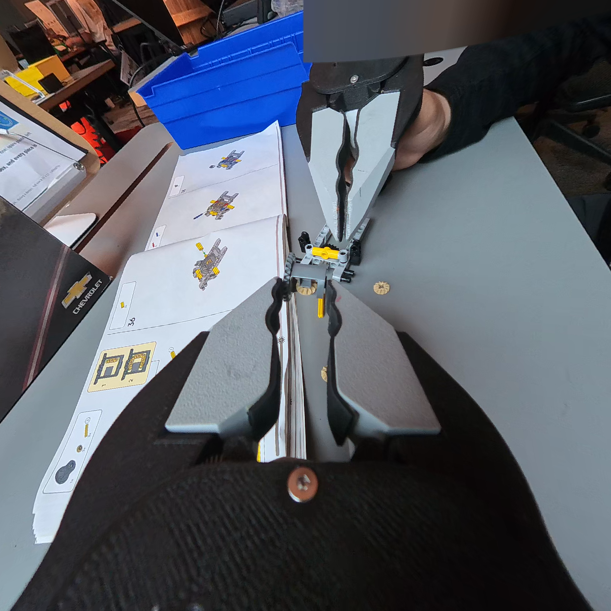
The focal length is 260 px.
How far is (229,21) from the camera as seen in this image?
81.0 centimetres

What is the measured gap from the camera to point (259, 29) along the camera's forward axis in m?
0.492

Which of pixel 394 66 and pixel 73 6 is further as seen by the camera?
pixel 73 6

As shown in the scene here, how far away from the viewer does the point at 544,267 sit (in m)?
0.190

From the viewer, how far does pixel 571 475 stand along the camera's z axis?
0.127 m

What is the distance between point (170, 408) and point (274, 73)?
48.9 cm

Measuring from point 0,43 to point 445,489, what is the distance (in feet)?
7.685

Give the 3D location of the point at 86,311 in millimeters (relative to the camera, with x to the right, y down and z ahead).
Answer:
(-250, 6, 292)

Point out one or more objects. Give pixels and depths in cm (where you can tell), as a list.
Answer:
- blue bin (231, 92): 41.4 cm
- open instruction booklet (214, 281): 26.0 cm
- yellow axle (320, 305)
- grey table (463, 314): 18.5 cm

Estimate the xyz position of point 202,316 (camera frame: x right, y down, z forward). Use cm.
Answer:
(-9.6, 1.0, 24.0)

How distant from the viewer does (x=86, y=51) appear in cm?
324.9

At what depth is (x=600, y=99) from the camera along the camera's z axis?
31.1 cm

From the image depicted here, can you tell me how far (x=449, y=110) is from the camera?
255 millimetres

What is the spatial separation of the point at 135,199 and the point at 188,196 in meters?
0.128

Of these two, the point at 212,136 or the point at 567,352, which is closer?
the point at 567,352

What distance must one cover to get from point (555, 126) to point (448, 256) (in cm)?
145.2

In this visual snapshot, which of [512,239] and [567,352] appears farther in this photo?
[512,239]

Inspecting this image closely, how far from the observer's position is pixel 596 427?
134 mm
